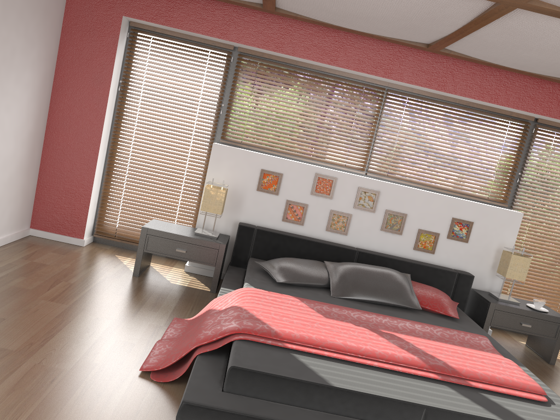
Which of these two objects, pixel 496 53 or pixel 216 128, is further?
pixel 216 128

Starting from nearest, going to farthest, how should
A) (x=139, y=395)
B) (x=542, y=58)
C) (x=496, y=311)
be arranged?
(x=139, y=395)
(x=542, y=58)
(x=496, y=311)

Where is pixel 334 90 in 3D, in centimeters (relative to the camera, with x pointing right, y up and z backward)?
(51, 111, -452)

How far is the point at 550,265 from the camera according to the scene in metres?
4.82

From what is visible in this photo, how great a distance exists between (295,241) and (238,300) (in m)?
1.30

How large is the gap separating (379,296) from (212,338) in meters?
1.57

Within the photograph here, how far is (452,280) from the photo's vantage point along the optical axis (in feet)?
14.2

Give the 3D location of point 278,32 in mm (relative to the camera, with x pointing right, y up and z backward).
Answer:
(-12, 1565, -4278)

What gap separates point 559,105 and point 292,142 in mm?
2450

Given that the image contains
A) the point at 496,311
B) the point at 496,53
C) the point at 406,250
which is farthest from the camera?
the point at 406,250

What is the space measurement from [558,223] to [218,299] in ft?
11.6

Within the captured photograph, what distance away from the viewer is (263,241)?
4243 millimetres

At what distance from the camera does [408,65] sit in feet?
14.2

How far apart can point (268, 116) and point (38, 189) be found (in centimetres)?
221

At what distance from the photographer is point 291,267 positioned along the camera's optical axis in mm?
3703

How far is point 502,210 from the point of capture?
4.44 metres

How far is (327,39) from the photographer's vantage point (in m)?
4.29

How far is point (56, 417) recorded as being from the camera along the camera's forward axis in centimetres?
204

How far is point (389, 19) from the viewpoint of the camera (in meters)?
3.36

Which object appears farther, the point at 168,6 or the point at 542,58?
the point at 168,6

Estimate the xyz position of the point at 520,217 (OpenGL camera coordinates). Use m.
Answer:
(2.20, -0.07, -4.44)

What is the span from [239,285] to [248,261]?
1.67 ft

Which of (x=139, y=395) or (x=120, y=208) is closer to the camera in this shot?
(x=139, y=395)
